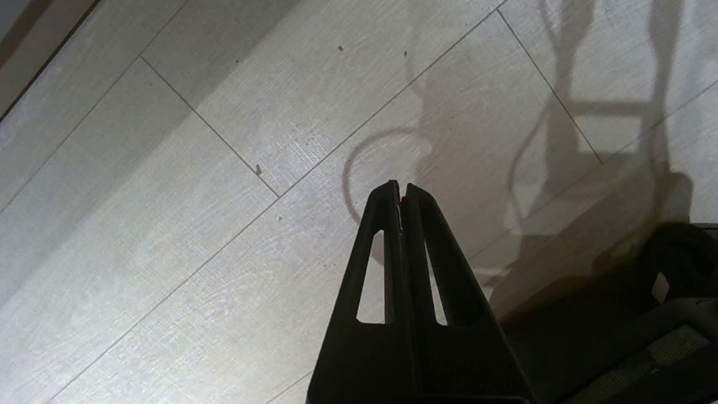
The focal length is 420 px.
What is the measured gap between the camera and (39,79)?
429 mm

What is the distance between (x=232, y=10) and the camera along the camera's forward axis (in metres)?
0.40

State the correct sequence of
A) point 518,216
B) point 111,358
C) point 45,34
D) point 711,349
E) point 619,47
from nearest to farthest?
point 711,349 → point 45,34 → point 619,47 → point 518,216 → point 111,358

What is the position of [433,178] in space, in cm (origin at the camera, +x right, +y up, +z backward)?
(8.0, 2.5, -45.4)

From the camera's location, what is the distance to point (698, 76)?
0.41m

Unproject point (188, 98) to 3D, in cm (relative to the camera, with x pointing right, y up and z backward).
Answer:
(-17.3, 10.5, -43.1)

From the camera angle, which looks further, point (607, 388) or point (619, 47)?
point (619, 47)

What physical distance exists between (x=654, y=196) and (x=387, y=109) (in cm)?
30.9

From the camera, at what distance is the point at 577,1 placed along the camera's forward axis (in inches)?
15.42

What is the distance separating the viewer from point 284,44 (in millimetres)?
411

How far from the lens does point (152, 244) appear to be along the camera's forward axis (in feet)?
1.60

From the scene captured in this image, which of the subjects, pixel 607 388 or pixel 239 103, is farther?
pixel 239 103

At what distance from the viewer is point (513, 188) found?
45.5 cm

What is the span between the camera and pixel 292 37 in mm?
409

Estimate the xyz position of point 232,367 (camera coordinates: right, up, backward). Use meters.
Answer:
(-0.166, -0.216, -0.546)

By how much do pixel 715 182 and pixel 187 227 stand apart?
583mm

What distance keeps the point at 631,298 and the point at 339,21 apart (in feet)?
1.45

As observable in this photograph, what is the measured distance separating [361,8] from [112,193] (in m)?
0.33

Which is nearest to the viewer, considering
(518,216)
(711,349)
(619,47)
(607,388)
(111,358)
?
(711,349)

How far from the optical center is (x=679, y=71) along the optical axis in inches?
16.15

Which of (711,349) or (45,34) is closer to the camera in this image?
(711,349)

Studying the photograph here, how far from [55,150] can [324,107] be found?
0.964ft

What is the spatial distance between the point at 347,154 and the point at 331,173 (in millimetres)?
27
